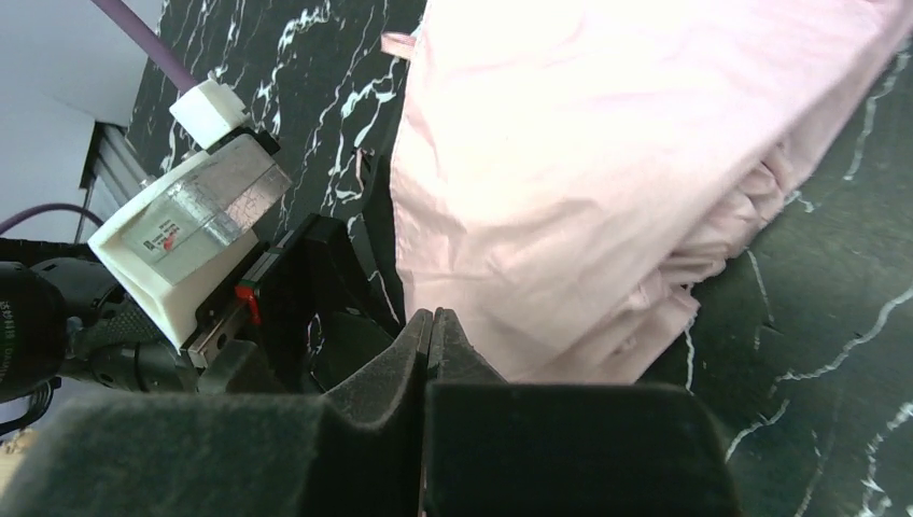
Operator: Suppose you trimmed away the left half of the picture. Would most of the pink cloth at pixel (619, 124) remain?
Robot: Yes.
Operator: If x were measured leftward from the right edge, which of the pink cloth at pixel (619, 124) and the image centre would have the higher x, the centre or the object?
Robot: The centre.
